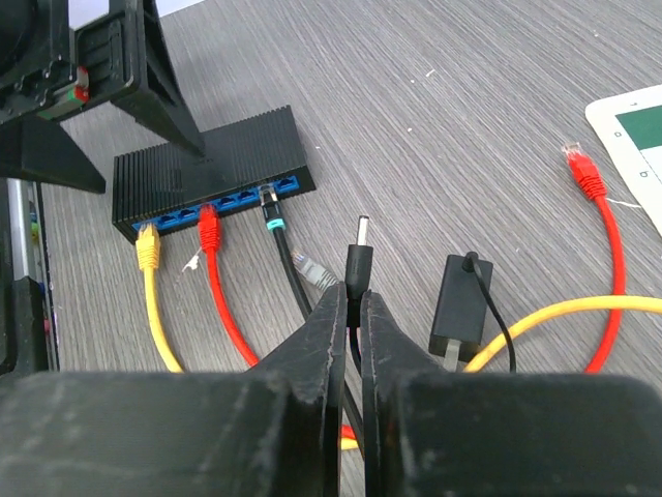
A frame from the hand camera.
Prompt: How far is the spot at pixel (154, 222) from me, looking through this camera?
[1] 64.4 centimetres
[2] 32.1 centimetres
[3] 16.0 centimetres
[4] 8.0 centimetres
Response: 2

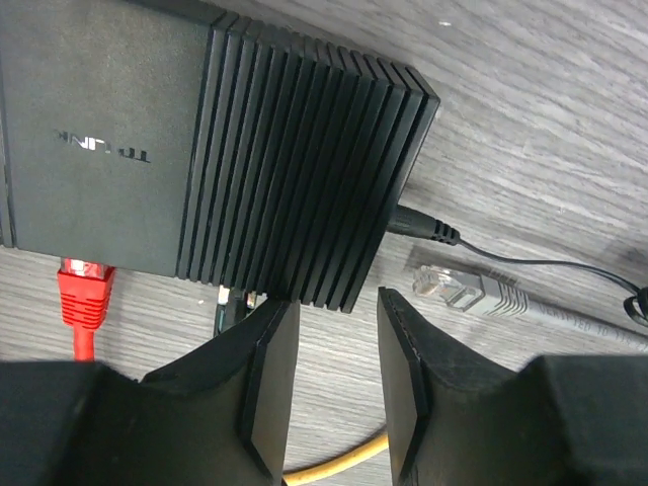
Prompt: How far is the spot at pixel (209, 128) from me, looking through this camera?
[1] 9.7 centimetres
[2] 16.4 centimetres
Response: 1

